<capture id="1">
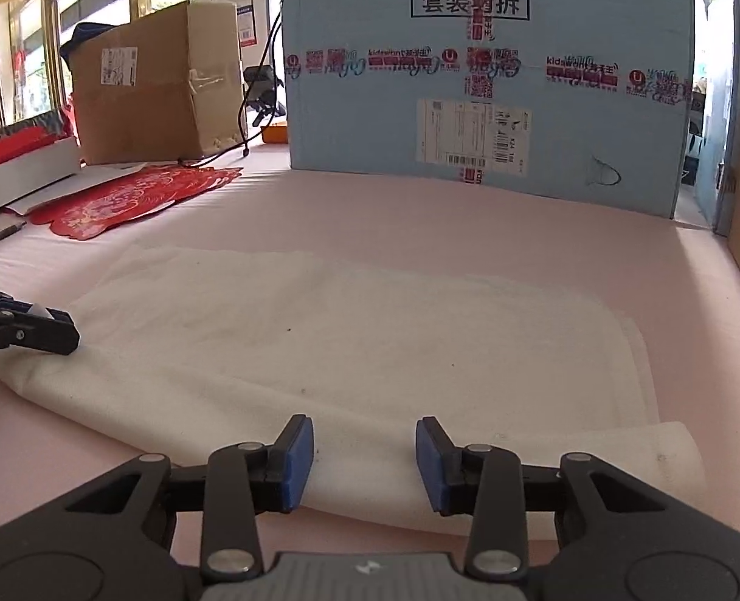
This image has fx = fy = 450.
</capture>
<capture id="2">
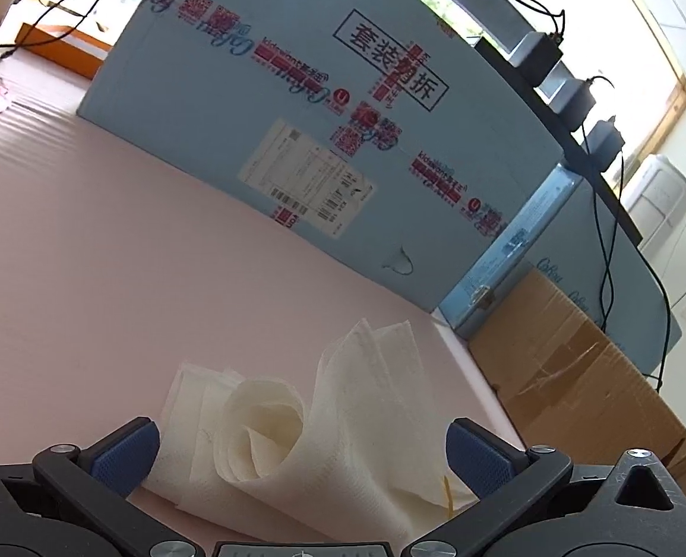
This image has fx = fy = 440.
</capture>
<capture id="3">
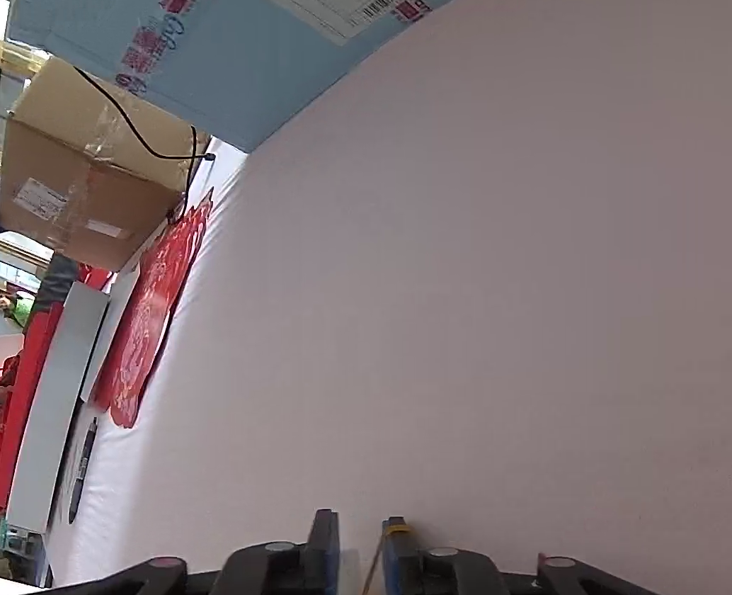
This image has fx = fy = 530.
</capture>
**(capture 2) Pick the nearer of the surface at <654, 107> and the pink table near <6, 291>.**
The pink table near <6, 291>

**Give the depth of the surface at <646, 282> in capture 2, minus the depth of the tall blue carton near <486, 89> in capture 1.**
0.175 metres

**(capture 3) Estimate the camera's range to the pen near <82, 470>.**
0.576 metres

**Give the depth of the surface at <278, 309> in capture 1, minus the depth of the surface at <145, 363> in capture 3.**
-0.233 metres

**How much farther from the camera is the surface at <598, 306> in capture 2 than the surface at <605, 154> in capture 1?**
0.200 metres

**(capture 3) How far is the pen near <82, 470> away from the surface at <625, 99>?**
0.673 metres

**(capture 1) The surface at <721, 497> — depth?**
0.127 metres

